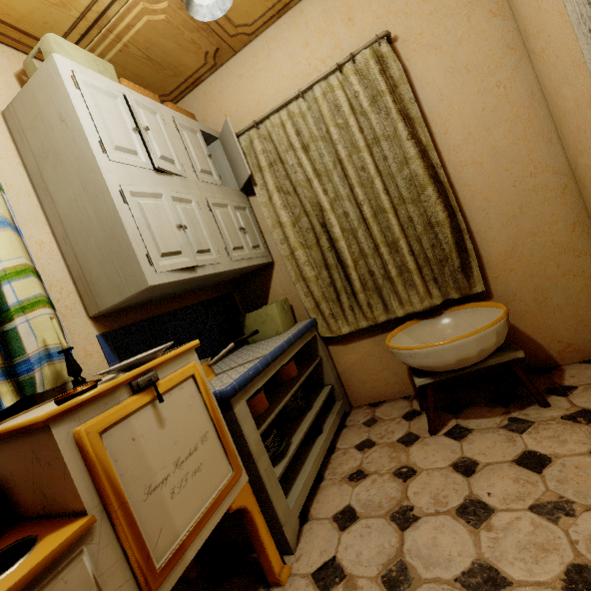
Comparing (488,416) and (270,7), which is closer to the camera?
(488,416)

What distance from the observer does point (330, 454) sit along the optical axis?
2.09 m

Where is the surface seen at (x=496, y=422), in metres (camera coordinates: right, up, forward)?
(1.10, -0.70, 1.77)

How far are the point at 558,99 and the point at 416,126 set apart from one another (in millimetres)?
704

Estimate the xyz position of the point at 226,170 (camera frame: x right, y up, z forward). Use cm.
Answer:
(-56, 101, 255)

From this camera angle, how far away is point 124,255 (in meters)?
1.46

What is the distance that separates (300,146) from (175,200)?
1028mm

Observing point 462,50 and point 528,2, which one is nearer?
point 528,2

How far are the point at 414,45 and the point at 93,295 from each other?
241 centimetres

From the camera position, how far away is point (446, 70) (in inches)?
78.1

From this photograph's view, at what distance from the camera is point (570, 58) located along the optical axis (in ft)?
4.89

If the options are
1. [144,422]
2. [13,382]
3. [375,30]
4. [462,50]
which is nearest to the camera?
[144,422]

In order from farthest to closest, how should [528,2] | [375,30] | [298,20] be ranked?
1. [298,20]
2. [375,30]
3. [528,2]

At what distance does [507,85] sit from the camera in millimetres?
1893

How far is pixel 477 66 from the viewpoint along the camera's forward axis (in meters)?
1.93

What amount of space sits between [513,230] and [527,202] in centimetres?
18

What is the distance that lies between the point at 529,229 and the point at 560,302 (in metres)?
0.50

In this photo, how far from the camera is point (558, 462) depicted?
1.37 meters

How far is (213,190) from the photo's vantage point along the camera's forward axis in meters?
2.17

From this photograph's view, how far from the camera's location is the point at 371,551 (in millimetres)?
1303

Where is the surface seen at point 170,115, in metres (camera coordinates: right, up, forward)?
(-0.80, 1.15, 2.02)

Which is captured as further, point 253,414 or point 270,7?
point 270,7

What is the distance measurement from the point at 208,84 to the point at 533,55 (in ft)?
7.26
